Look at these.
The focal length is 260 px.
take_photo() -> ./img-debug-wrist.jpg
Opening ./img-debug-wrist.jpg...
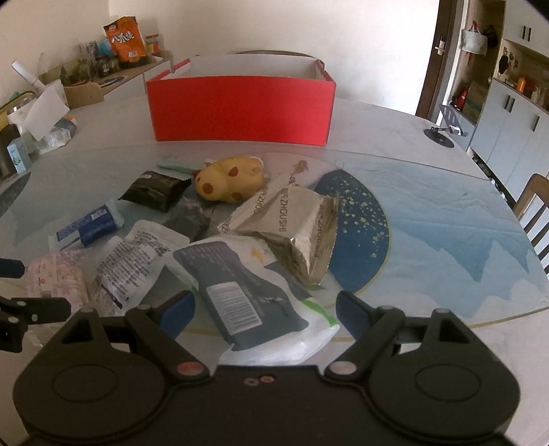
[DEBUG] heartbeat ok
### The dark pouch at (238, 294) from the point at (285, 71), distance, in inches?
19.2 inches

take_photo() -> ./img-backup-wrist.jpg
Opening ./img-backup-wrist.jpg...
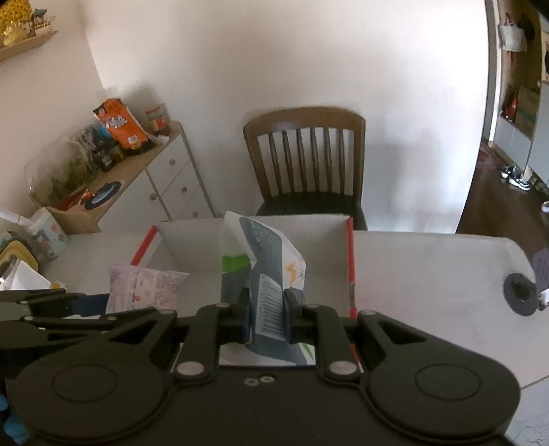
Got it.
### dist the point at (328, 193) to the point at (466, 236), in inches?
28.0 inches

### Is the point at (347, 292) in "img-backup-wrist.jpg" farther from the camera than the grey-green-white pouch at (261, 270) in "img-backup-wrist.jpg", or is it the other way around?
the point at (347, 292) in "img-backup-wrist.jpg"

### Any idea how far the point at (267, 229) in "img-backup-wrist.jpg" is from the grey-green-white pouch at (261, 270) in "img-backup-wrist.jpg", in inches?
1.1 inches

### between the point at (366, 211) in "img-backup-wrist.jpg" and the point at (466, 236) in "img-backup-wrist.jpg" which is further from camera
the point at (366, 211) in "img-backup-wrist.jpg"

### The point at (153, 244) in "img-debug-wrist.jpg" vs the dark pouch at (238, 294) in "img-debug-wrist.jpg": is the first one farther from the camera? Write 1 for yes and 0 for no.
1

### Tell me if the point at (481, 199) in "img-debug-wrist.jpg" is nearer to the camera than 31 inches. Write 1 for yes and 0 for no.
1

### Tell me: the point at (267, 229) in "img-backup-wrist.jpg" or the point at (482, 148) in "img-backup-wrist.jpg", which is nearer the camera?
the point at (267, 229) in "img-backup-wrist.jpg"

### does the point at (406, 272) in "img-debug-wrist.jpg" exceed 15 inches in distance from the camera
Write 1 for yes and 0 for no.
0

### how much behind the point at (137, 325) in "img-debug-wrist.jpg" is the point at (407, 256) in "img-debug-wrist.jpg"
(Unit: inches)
6.6 inches

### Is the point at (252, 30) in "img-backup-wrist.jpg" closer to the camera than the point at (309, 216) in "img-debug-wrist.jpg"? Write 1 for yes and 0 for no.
0

